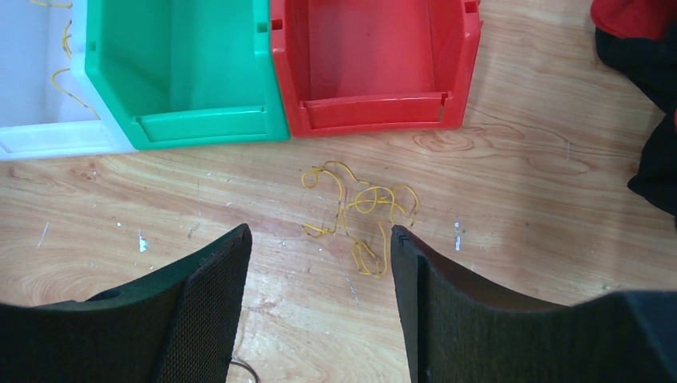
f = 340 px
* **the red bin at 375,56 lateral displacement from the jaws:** 3.8 cm to the right
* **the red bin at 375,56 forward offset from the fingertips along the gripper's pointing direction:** 17.9 cm
